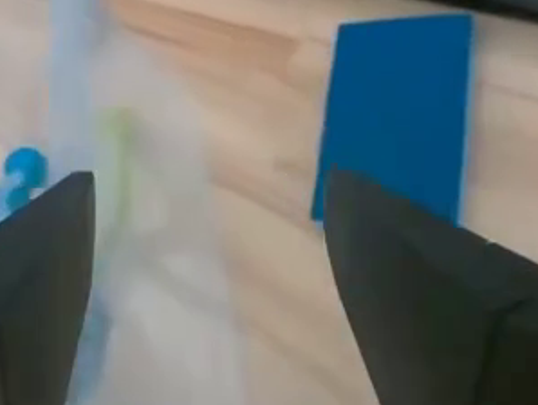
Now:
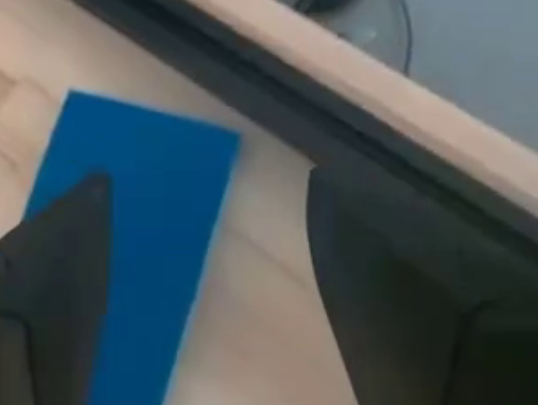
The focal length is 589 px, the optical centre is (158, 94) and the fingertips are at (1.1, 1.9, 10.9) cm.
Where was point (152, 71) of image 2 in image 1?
[393, 2]
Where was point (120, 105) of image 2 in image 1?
[376, 23]
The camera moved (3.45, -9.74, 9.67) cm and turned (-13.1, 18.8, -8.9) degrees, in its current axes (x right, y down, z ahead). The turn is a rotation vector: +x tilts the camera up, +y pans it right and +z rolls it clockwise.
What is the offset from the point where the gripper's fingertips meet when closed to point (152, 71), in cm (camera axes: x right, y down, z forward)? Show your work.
Same point in image 1: (393, 2)
Lens distortion: small
With the camera's turn undone = (393, 2) rotated by (13.1, -18.8, 8.9) degrees = (216, -108)
Shift in y = -108 − 71 = -179 px
Pixels from centre = -108 − 94 = -202 px
Depth = (focal length × move down − pixels from centre × move ahead) ÷ shift = (589 × (-9.74) − (-202) × 9.67) ÷ (-179) = (-5736.86 − (-1953.34)) ÷ (-179) = -3783.52 ÷ (-179) = 21.1 cm
Right of the camera = (x − centre x) × depth ÷ focal length = (152 − 158) × 21.1 ÷ 589 = -0.2 cm
Down from the camera = (y − centre y) × depth ÷ focal length = (71 − 94) × 21.1 ÷ 589 = -0.8 cm
From the fingertips = (right, down, depth) − fingertips = (-0.2, -0.8, 21.1) − (1.1, 1.9, 10.9) = (-1.3, -2.7, 10.2) cm
Is that point where the fingertips would close? no
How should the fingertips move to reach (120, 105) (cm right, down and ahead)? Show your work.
Same point in image 1: (376, 23)
Lens distortion: small
With the camera's turn undone = (376, 23) rotated by (13.1, -18.8, 8.9) degrees = (197, -91)
Shift in y = -91 − 105 = -196 px
Pixels from centre = -91 − 94 = -185 px
Depth = (focal length × move down − pixels from centre × move ahead) ÷ shift = (589 × (-9.74) − (-185) × 9.67) ÷ (-196) = (-5736.86 − (-1788.95)) ÷ (-196) = -3947.91 ÷ (-196) = 20.1 cm
Right of the camera = (x − centre x) × depth ÷ focal length = (120 − 158) × 20.1 ÷ 589 = -1.3 cm
Down from the camera = (y − centre y) × depth ÷ focal length = (105 − 94) × 20.1 ÷ 589 = 0.4 cm
From the fingertips = (right, down, depth) − fingertips = (-1.3, 0.4, 20.1) − (1.1, 1.9, 10.9) = (-2.4, -1.5, 9.2) cm
Is that point where the fingertips would close? no
